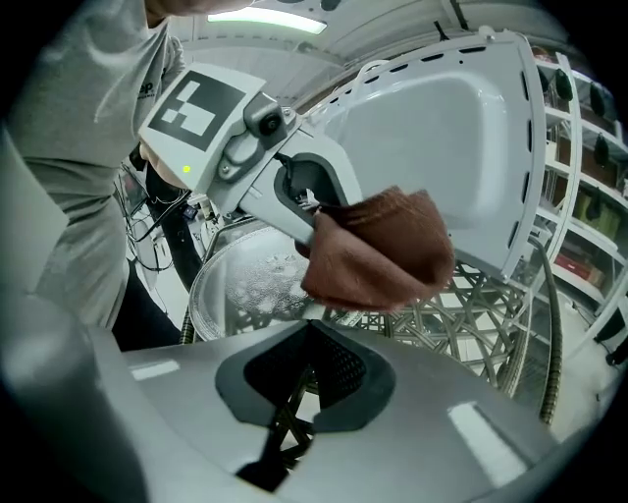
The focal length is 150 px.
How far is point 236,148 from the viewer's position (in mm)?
97

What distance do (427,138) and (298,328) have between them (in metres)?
0.200

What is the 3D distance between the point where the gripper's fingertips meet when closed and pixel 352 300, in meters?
0.041

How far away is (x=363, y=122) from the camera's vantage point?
15.7cm

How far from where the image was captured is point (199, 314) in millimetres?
135

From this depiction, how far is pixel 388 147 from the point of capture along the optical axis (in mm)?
148

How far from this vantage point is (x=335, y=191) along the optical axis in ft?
0.426

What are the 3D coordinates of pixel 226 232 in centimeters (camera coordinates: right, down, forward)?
(-26.8, -5.4, 40.7)

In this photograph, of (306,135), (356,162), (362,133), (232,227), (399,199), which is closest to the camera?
(399,199)

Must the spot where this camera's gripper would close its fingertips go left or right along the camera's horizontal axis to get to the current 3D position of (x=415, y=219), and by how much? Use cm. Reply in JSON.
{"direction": "right", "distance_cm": 7.0}

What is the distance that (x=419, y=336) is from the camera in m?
0.106

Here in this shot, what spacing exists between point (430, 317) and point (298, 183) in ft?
0.620

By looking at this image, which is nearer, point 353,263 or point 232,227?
point 353,263

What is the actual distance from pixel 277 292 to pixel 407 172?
213mm

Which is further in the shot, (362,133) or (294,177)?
(362,133)

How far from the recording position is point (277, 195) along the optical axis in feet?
0.389

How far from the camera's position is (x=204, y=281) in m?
0.181

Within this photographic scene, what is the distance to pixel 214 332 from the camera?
12.1cm

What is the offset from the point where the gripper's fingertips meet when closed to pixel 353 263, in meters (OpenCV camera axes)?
(0.032, -0.044, -0.015)

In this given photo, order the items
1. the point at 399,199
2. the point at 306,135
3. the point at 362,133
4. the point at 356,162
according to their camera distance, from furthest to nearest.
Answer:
the point at 356,162
the point at 362,133
the point at 306,135
the point at 399,199

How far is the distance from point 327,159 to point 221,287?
20.8 centimetres

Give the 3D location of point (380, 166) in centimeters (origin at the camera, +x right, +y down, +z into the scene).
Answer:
(8.7, -11.1, 17.1)

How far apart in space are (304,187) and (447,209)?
0.511ft

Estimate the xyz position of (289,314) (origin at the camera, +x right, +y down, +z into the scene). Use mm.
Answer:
(-26, 69, 149)

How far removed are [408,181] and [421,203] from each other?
9.5cm

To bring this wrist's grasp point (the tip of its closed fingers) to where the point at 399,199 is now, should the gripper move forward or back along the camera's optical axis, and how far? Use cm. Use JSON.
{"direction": "back", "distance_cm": 2.2}

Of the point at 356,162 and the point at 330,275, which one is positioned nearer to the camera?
the point at 330,275
